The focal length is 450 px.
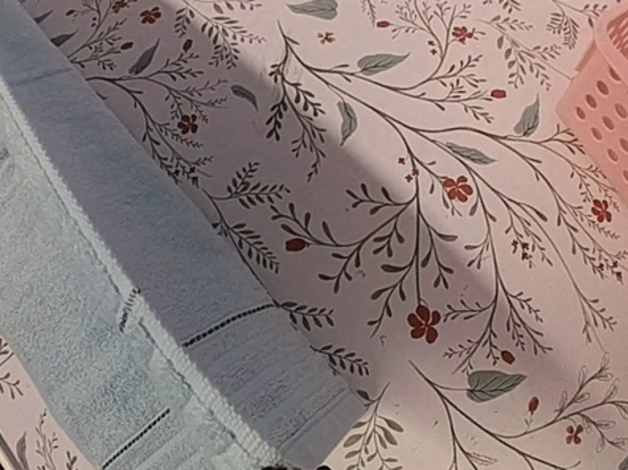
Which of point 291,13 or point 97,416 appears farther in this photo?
point 291,13

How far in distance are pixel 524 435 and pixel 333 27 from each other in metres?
0.265

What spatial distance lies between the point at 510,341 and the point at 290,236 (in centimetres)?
13.1

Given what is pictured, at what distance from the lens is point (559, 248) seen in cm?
22.5

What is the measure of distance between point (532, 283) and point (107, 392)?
0.247 meters

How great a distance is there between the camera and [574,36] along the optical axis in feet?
0.826

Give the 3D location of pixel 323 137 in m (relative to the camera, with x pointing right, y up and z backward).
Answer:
(0.005, 0.055, -0.252)

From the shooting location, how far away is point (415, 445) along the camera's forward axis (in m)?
0.211

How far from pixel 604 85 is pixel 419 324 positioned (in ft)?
0.508

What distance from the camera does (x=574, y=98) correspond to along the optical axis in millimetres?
212

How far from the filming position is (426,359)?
22.1cm

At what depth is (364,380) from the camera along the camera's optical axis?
0.222 meters

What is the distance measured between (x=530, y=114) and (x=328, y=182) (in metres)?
0.130

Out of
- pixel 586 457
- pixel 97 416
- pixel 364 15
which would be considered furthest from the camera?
pixel 364 15

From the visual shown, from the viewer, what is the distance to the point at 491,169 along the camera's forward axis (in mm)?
238

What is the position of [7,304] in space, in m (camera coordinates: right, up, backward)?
(-0.205, -0.045, -0.251)

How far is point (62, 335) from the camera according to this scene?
0.796 feet

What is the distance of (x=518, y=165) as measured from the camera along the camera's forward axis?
237 mm

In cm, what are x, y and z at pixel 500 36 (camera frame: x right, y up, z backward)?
(12.1, 12.9, -25.6)

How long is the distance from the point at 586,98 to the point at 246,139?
7.56 inches

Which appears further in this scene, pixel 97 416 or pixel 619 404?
pixel 97 416

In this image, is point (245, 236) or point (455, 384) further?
point (245, 236)

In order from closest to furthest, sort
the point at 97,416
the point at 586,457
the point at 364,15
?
the point at 586,457
the point at 97,416
the point at 364,15
